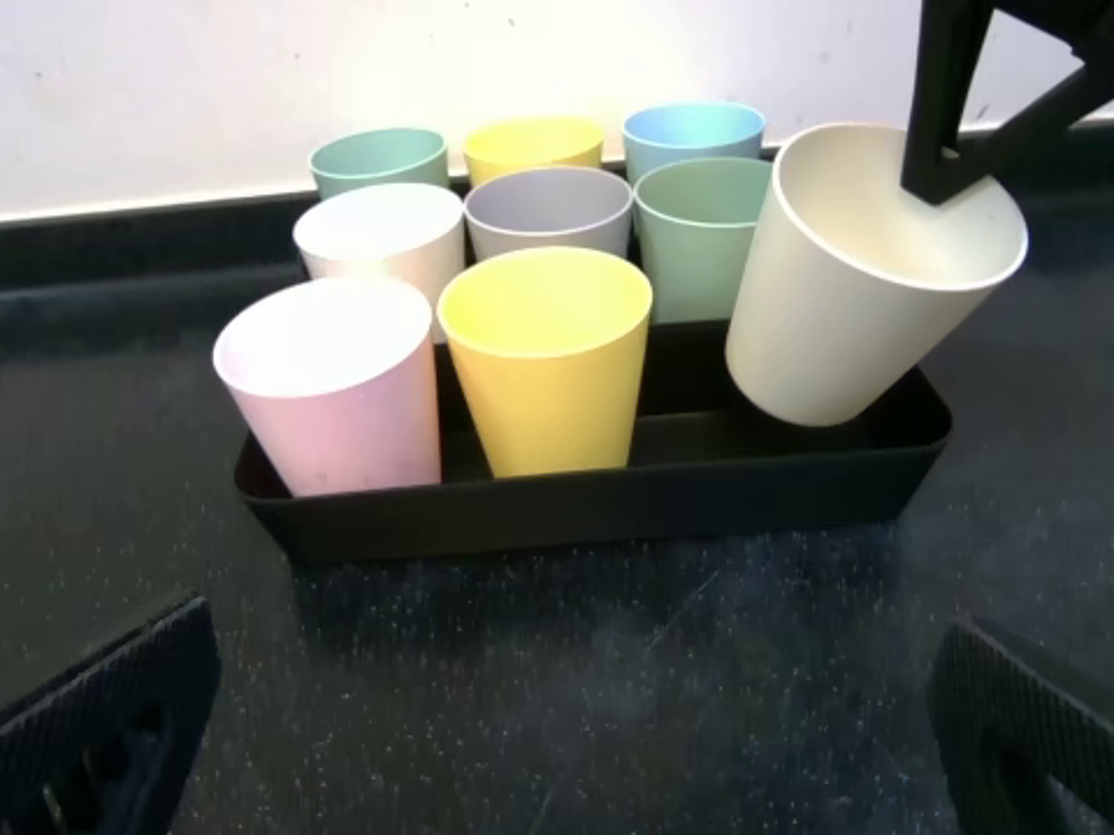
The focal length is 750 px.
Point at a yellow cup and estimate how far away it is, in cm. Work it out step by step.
Position in the image: (541, 311)
Edge pixels: (540, 249), (559, 469)
Size in pixels = √((559 - 540)² + (469 - 249)²) = 221 px
Physical size ≈ 8.5 cm
Depth = focal length × physical size / size in pixels = 750 × 8.5 / 221 = 28.8 cm
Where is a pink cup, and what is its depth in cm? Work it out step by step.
Position in the image: (284, 346)
Edge pixels: (320, 279), (331, 492)
Size in pixels = √((331 - 320)² + (492 - 279)²) = 213 px
Physical size ≈ 7.9 cm
Depth = focal length × physical size / size in pixels = 750 × 7.9 / 213 = 27.8 cm
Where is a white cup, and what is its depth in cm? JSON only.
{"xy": [381, 230], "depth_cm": 34.5}
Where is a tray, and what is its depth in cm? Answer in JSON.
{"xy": [732, 472], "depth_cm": 25.5}
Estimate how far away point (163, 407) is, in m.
0.383
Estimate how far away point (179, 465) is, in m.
0.347
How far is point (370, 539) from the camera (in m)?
0.274
